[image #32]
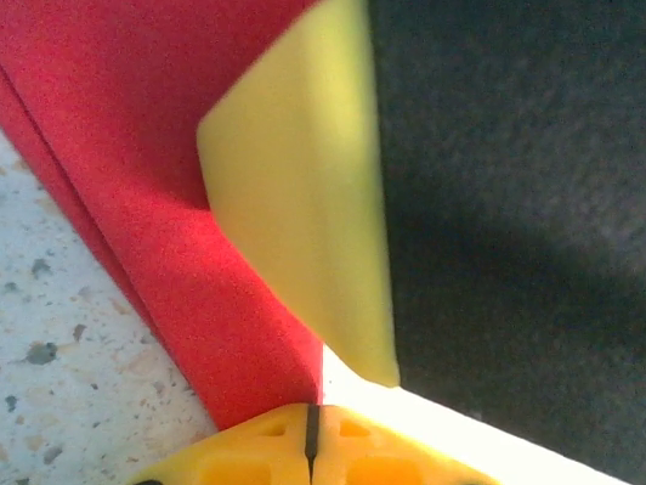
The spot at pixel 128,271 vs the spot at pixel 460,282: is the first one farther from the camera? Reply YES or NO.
YES.

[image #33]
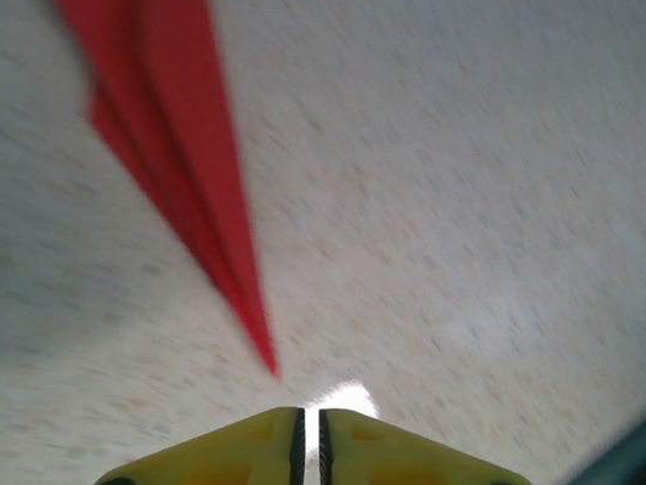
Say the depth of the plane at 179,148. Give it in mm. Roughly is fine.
188

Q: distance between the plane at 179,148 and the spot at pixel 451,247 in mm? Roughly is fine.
144

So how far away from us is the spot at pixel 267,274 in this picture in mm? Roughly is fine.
203

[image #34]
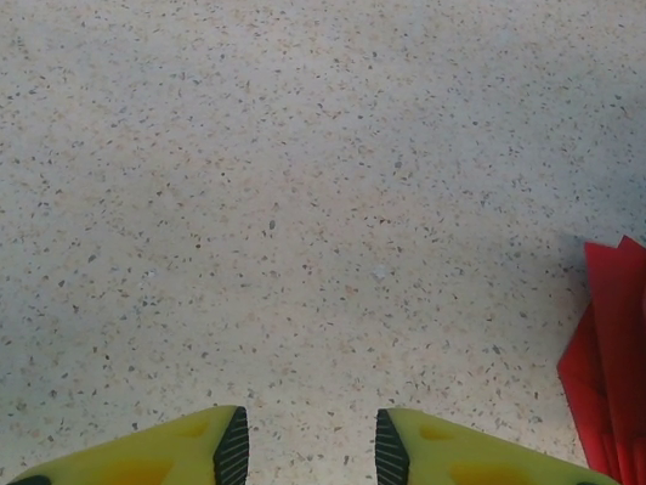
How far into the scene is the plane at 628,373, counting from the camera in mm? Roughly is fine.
248

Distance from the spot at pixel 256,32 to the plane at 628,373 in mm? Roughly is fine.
296

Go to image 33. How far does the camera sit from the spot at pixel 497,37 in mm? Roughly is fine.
281

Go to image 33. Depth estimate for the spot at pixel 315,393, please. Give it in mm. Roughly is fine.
207

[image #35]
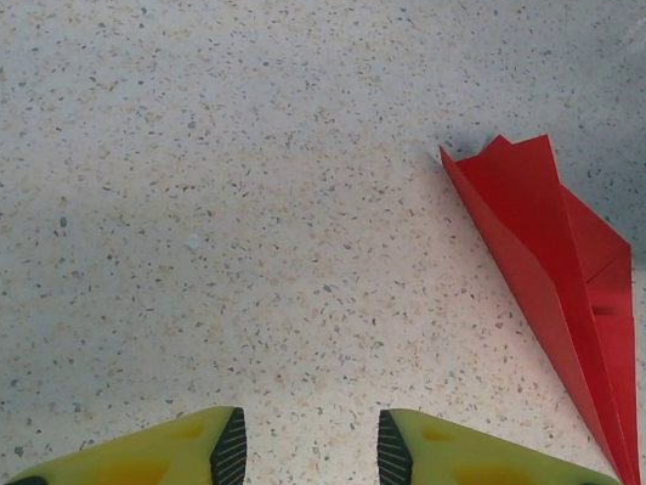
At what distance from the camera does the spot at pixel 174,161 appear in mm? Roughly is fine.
254

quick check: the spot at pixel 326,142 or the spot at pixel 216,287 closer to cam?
spot at pixel 216,287

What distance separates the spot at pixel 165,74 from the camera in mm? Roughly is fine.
272

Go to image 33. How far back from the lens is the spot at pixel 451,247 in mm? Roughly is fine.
249

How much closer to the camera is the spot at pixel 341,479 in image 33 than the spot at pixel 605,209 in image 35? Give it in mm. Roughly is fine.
244

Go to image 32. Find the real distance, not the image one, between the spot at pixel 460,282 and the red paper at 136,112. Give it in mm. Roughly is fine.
49

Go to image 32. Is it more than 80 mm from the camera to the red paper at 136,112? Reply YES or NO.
NO.

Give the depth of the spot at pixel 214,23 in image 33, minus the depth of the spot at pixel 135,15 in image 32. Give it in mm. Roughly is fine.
142

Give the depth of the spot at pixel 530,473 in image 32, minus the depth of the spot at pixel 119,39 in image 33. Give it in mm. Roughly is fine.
-28

